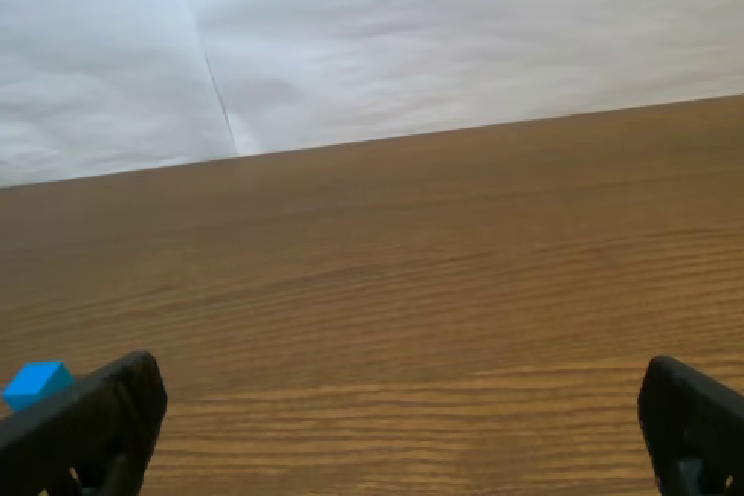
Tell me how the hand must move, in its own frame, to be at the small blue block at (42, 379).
Move the gripper 23.3 cm to the left, 16.4 cm down and 15.7 cm forward.
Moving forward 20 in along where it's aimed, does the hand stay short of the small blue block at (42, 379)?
No.
